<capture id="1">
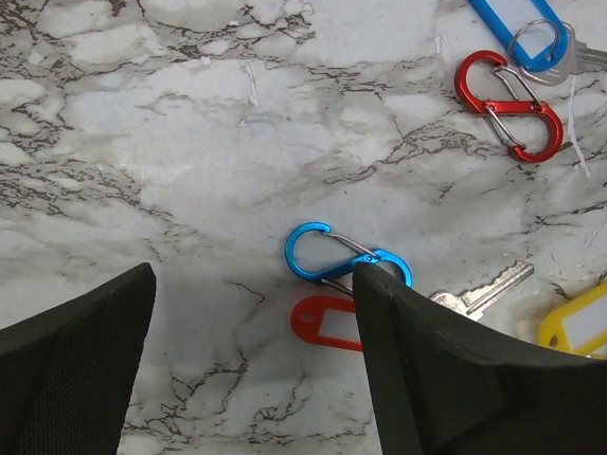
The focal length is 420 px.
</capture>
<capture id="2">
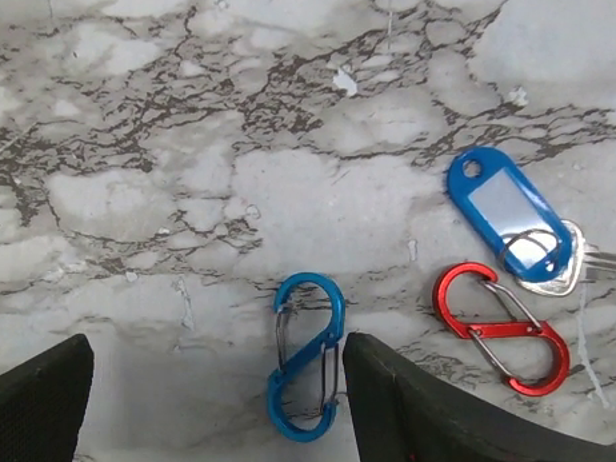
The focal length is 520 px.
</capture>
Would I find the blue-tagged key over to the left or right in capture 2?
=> Right.
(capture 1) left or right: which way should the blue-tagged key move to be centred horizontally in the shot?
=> Left.
